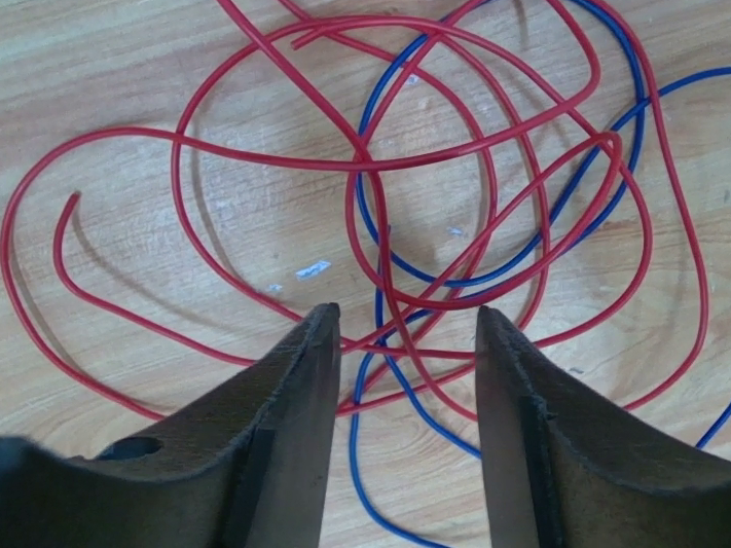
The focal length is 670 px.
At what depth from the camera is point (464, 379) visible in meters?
0.186

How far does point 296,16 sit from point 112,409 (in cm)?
11.3

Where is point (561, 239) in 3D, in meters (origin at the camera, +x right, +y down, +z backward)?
(0.052, -0.009, -0.173)

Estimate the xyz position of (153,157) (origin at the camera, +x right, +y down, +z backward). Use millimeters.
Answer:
(-50, -28, -162)

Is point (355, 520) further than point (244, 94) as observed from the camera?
Yes

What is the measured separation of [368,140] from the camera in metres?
0.162

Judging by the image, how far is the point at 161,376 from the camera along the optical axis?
0.181 metres

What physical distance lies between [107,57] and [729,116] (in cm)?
15.4

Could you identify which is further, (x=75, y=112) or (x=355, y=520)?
(x=355, y=520)

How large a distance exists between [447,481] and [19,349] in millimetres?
122

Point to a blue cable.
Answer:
(354, 444)

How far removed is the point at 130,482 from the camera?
43mm

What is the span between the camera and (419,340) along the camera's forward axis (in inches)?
7.14

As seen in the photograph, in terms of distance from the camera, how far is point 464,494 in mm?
198

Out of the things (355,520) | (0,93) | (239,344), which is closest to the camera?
(0,93)

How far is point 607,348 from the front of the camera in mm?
184

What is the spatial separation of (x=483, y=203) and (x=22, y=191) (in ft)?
0.368

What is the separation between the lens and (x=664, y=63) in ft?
0.522
